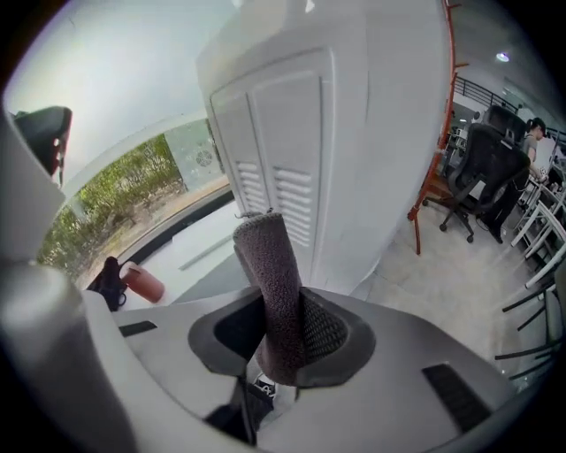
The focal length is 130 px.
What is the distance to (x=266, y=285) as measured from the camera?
0.09 meters

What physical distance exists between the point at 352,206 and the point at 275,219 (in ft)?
0.27

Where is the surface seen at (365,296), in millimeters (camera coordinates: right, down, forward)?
(440, 396, 608)

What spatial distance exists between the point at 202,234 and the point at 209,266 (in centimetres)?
14.9

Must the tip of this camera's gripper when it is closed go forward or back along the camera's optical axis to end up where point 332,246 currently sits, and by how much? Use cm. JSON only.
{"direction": "forward", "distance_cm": 6.9}

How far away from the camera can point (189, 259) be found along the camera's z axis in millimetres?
390

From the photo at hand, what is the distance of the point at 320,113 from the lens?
0.09m

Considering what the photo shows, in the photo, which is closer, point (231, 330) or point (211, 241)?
point (231, 330)

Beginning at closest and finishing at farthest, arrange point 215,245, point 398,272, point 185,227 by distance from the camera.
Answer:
point 215,245 < point 185,227 < point 398,272

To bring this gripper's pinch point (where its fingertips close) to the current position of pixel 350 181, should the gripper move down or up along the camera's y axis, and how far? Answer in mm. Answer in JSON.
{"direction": "up", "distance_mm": 91}

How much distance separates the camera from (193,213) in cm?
52.8

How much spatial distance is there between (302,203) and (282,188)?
0.03 metres

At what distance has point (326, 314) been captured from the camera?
0.221 feet

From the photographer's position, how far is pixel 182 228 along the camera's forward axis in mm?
505

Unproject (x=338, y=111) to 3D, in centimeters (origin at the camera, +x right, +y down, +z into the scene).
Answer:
(3.9, -8.3, 7.7)

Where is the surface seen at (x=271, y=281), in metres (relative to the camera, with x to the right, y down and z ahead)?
(-0.009, 0.041, 0.090)

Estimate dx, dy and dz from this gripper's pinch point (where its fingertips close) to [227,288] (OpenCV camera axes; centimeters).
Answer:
(-20.5, 19.0, 34.4)

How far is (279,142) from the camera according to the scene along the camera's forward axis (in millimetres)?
127

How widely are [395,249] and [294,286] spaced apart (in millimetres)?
1037

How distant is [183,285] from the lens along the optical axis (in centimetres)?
33.8

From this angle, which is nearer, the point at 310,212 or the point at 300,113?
the point at 300,113

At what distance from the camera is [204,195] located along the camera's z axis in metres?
0.63

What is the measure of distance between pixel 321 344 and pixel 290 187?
15.4cm

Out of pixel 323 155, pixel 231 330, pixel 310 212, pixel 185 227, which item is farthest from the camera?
pixel 185 227

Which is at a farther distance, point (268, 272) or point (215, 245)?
point (215, 245)

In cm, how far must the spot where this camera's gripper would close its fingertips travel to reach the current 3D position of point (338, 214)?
9.7

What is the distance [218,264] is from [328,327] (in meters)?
0.41
